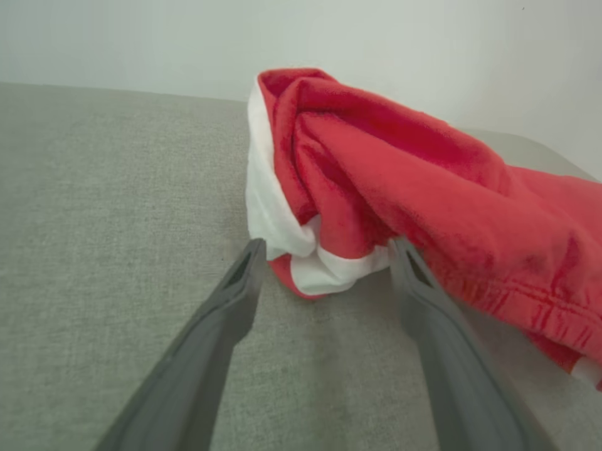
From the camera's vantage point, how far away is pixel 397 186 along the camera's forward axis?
0.389 feet

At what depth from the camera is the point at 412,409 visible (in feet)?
0.43

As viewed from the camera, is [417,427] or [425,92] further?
[425,92]

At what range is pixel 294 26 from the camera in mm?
472

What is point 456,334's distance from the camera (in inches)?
2.67

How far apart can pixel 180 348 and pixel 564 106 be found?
98.8 cm

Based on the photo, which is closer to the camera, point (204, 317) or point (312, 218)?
point (204, 317)

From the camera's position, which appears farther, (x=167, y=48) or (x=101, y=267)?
(x=167, y=48)

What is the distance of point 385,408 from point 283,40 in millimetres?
515

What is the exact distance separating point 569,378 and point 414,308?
165 millimetres

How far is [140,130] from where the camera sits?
0.813ft

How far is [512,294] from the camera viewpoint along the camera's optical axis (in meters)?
0.12

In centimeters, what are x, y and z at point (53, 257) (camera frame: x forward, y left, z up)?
(14.7, 11.6, -1.5)

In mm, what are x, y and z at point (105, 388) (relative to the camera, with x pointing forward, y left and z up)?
(113, 73, -61)

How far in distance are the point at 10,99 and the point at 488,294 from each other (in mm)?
369

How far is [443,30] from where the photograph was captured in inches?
20.65

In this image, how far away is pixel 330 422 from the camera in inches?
4.72

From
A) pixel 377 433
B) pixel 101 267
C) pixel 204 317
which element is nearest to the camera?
pixel 204 317

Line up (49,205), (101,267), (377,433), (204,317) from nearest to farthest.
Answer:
1. (204,317)
2. (377,433)
3. (101,267)
4. (49,205)

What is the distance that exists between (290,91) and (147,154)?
0.451 ft

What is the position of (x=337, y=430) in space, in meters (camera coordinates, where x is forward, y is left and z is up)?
(0.119, -0.015, -0.085)

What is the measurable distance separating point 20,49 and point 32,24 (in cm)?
3.7

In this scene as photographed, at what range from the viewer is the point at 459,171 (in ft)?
0.48
